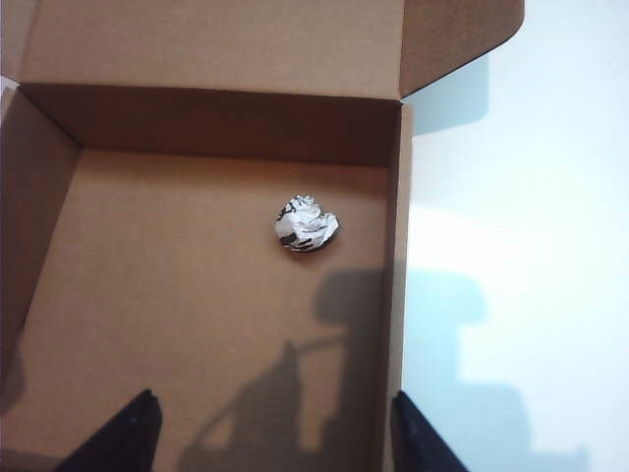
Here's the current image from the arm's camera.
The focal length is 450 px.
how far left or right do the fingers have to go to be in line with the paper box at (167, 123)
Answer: left: 0.079 meters
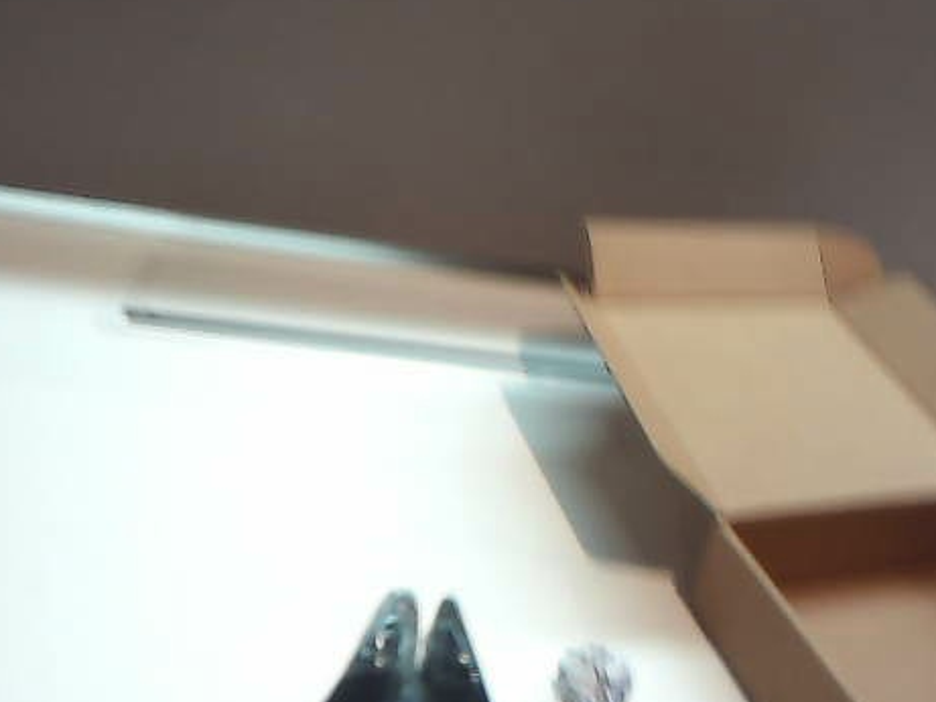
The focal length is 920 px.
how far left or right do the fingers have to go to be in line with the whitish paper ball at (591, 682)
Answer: right: 0.043 meters
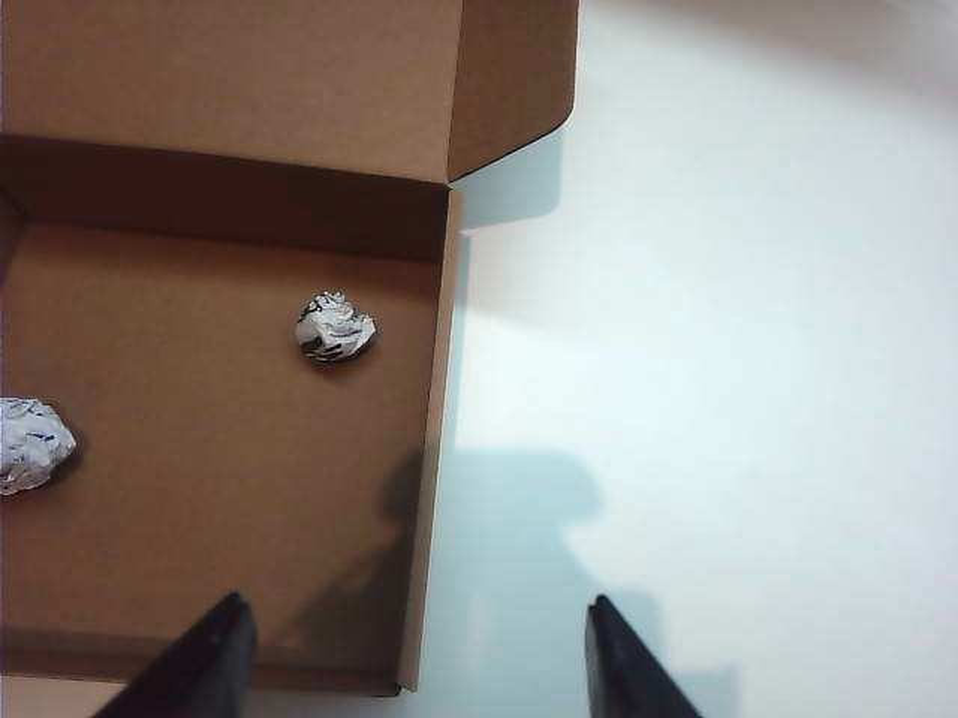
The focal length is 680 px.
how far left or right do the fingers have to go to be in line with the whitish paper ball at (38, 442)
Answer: left: 0.166 meters
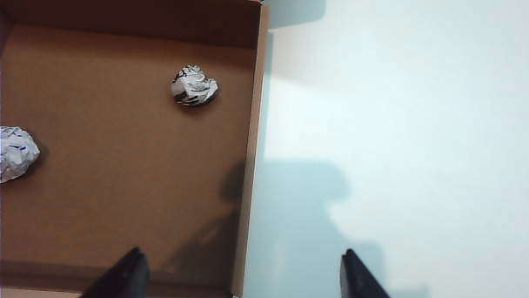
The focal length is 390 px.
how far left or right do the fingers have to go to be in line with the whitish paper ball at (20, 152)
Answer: left: 0.166 meters
